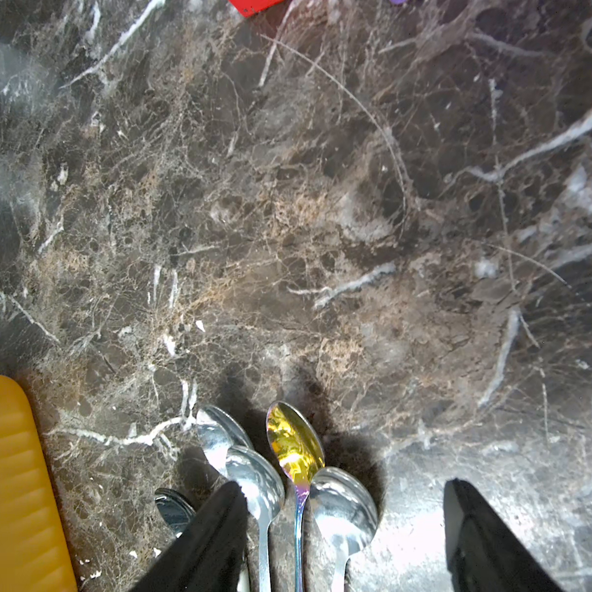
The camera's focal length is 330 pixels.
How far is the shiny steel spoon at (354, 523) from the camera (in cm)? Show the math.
Physical size ~ 2.9 cm
Edges: (321, 532), (378, 518)
Size in the image = sqrt((378 - 321)**2 + (532 - 518)**2) = 59 px
Distance from the camera = focal length * physical size / size in the image = 330 * 2.9 / 59 = 16.2 cm
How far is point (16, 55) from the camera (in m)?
0.281
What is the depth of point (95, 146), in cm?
24.6
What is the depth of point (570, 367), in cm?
13.3
